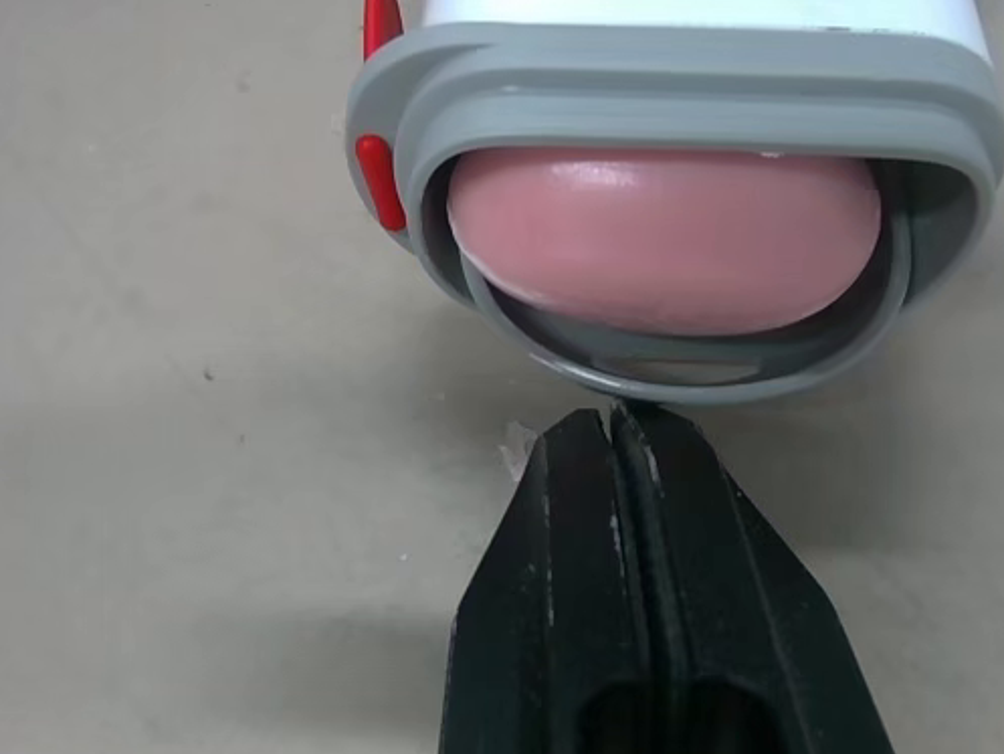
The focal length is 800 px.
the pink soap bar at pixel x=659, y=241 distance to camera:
7.7 cm
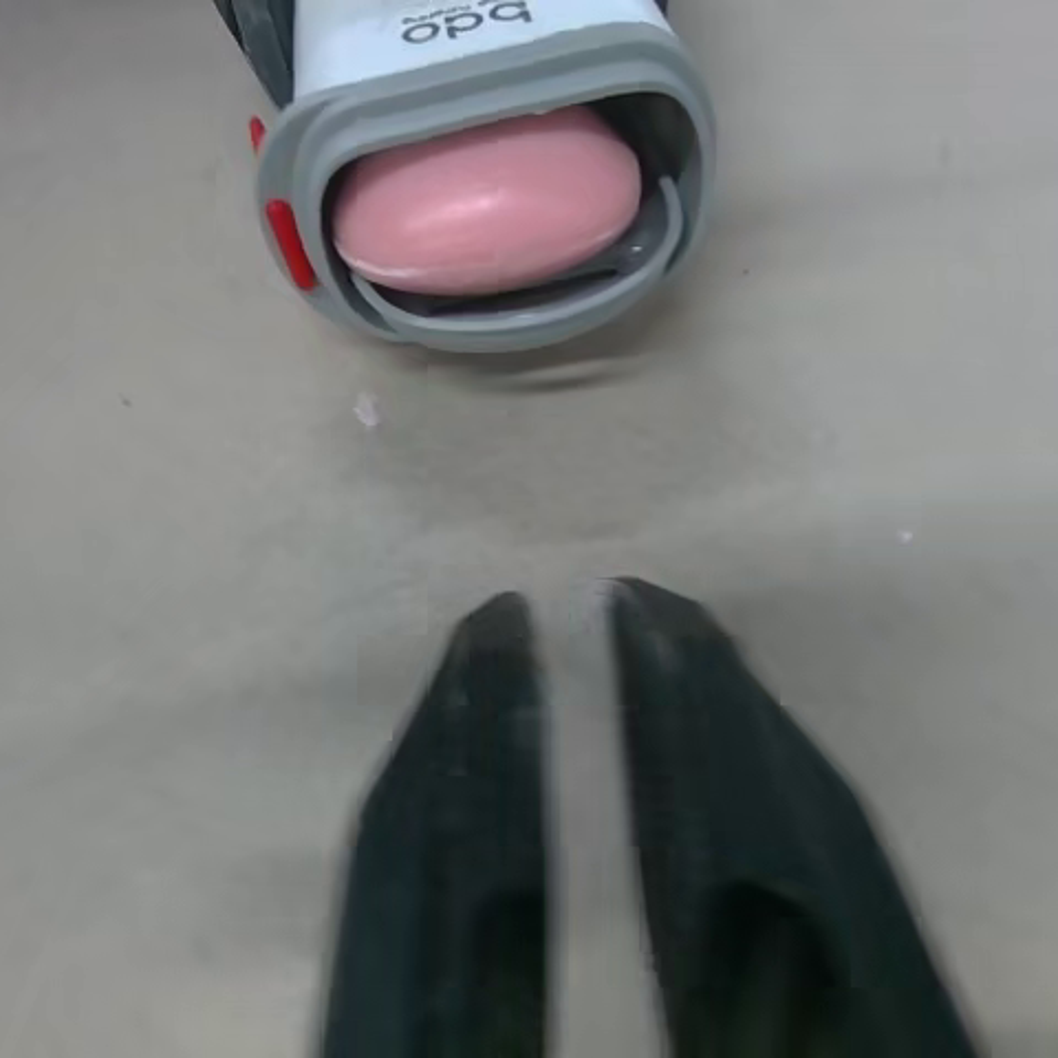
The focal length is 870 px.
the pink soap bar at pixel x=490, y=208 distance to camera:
12.3 cm
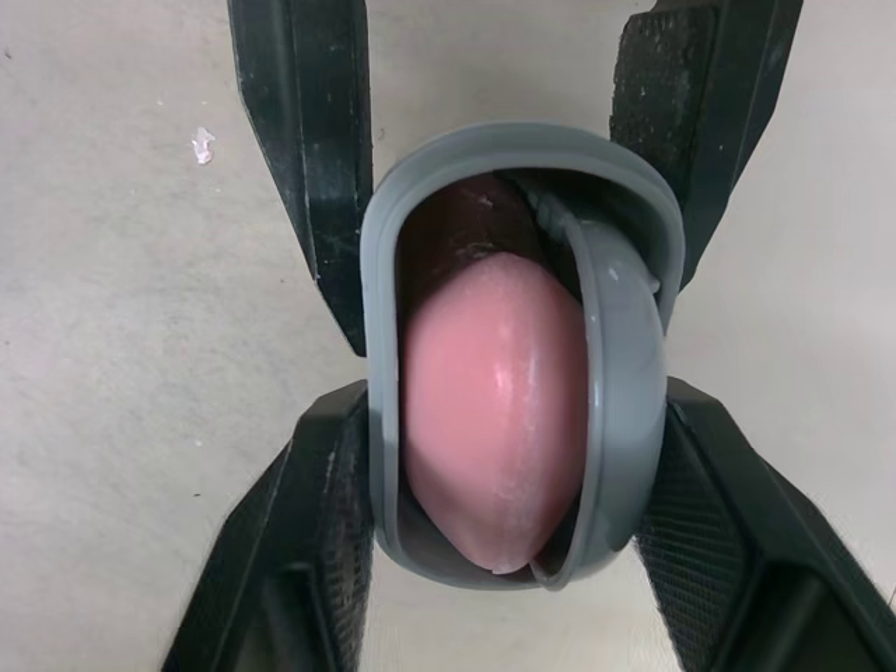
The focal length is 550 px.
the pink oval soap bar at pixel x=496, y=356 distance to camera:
6.3 cm
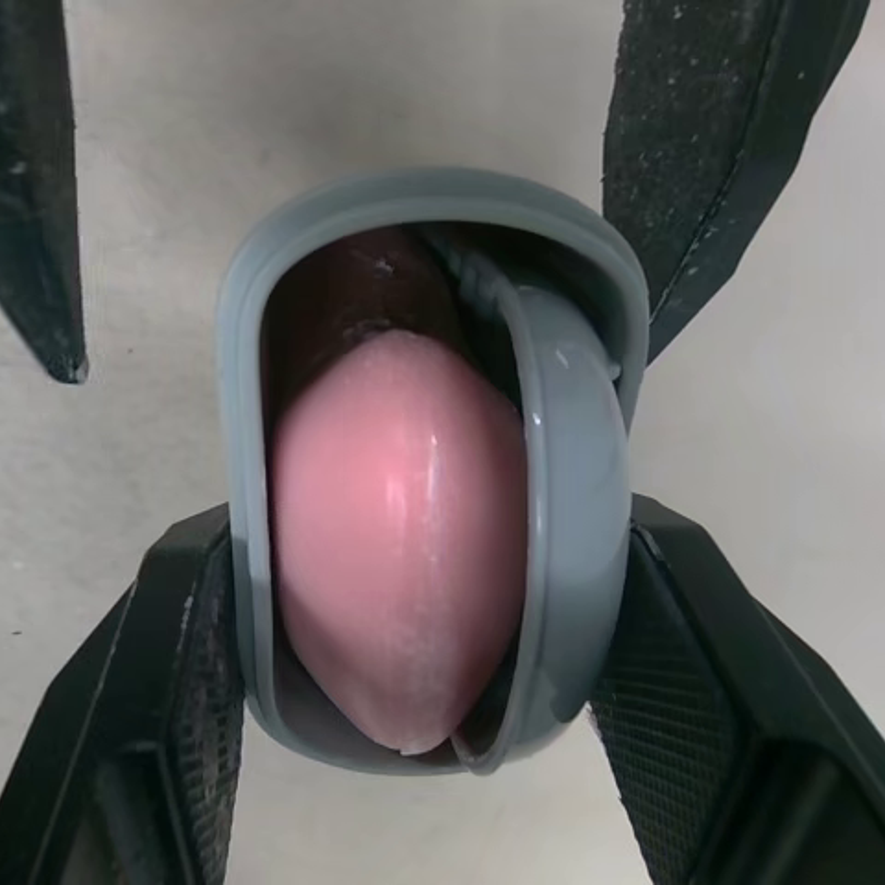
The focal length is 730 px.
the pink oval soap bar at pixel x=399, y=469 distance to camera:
6.2 cm
